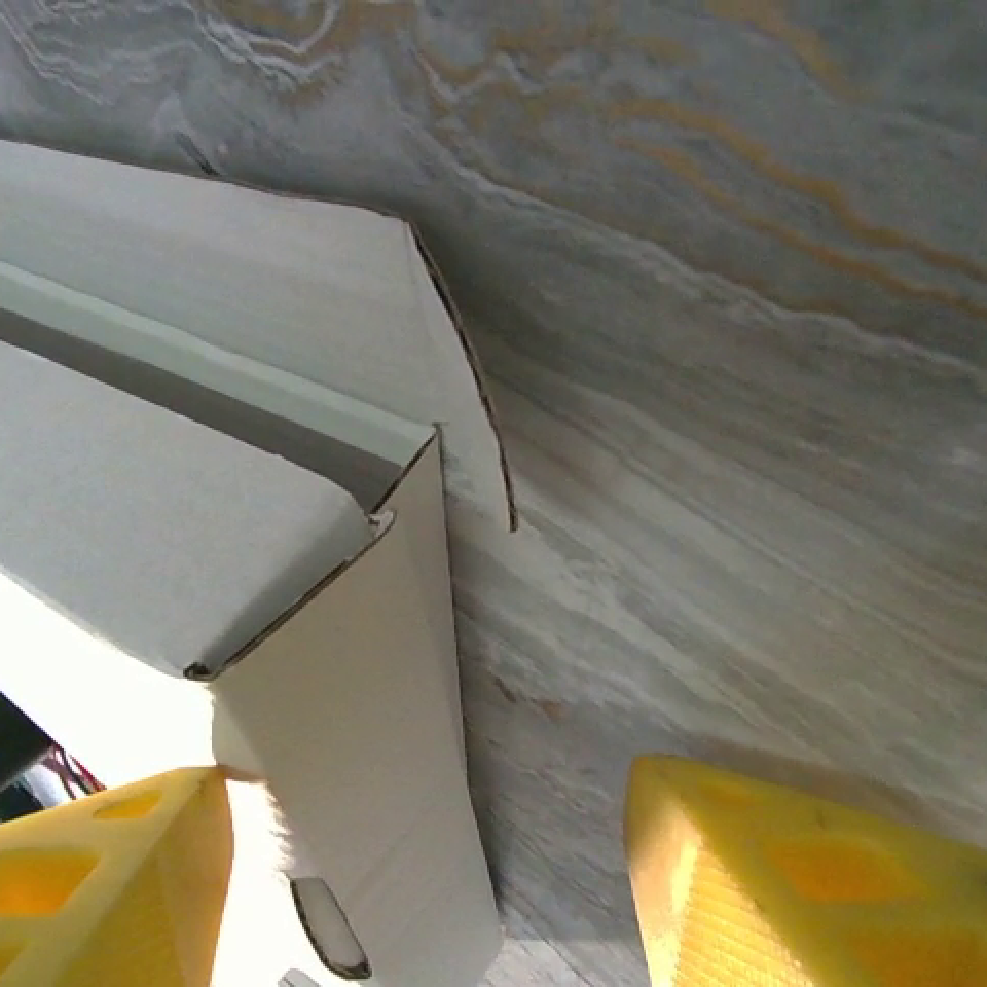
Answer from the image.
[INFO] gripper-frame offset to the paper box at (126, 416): left: 3.9 cm, up: 3.7 cm, forward: 2.9 cm
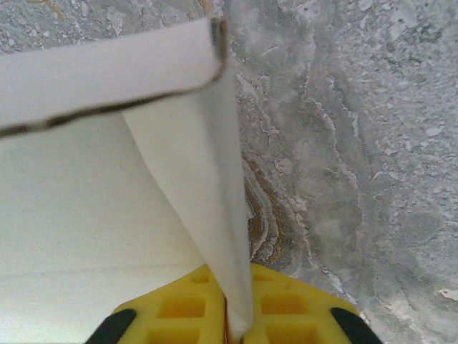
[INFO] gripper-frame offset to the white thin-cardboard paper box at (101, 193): left: 5.6 cm, up: 1.3 cm, forward: 3.6 cm
